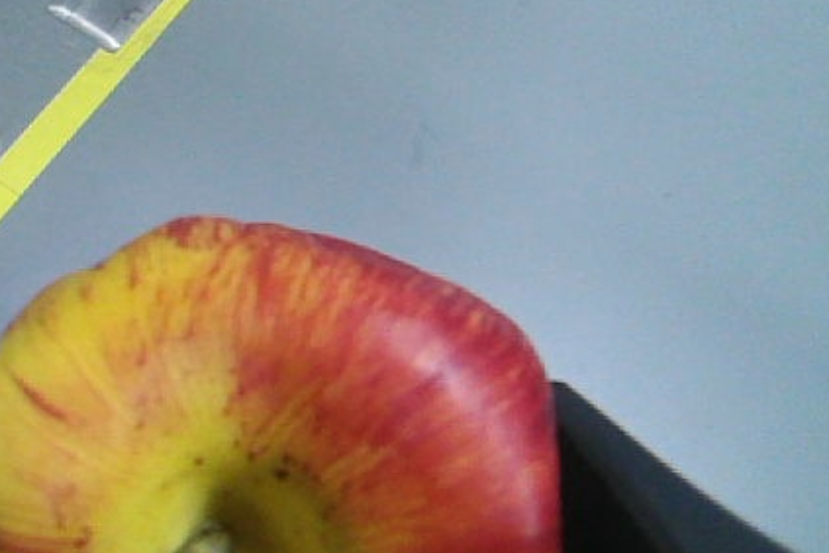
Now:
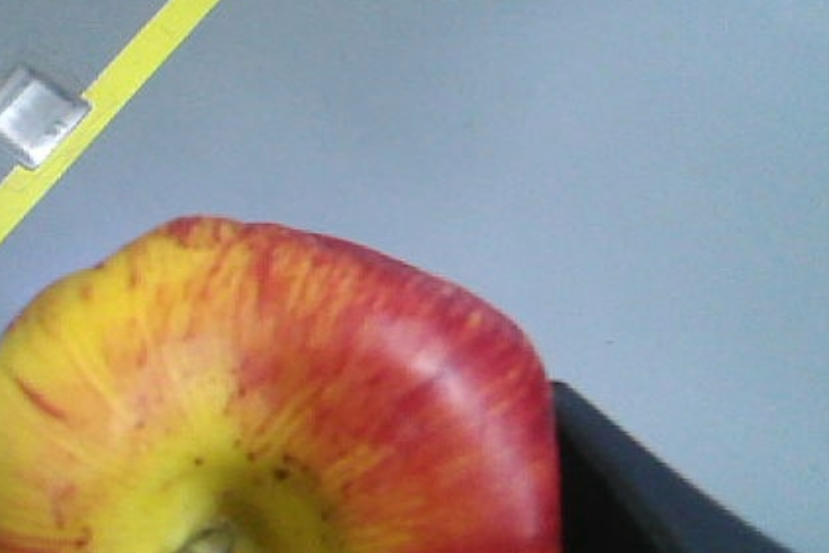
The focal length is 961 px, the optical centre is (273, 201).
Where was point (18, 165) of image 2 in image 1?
[100, 48]
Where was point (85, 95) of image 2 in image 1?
out of view
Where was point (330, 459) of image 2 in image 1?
moved
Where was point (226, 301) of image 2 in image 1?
moved
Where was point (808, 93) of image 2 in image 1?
out of view
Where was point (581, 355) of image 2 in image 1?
[640, 208]
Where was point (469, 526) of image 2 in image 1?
moved
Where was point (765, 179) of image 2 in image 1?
[807, 47]
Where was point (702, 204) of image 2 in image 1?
[749, 71]
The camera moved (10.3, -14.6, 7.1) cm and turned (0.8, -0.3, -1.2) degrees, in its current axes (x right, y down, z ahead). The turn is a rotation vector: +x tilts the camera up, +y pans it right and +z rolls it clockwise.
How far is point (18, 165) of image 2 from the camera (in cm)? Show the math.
In image 1: (100, 48)
Lens distortion: small
Without the rotation = (100, 48) rotated by (-0.8, 0.3, 1.2) degrees = (109, 58)
Parallax in y = 58 − 165 = -107 px
Pixels from centre = 58 − 201 = -143 px
Depth = (focal length × move down − pixels from centre × move ahead) ÷ parallax = (961 × (-14.6) − (-143) × 7.1) ÷ (-107) = (-14030.6 − (-1015.3)) ÷ (-107) = -13015.3 ÷ (-107) = 121.6 cm
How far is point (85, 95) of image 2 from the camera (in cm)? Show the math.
In image 1: out of view, so can't triangulate
Estimated depth ≈ 125.5 cm
